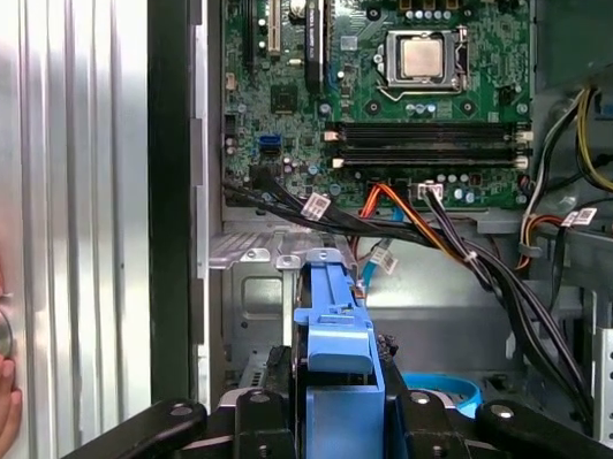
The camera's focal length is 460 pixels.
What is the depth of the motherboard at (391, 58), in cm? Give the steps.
Actual size ≈ 24.5 cm
Edges: (224, 58), (530, 58)
Size in the image = 530 − 224 = 306 px
Distance = focal length × actual size / size in the image = 460 × 24.5 / 306 = 36.8 cm
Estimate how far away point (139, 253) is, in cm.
38.9
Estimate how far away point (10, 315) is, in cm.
39.4
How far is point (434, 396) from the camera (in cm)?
11.1
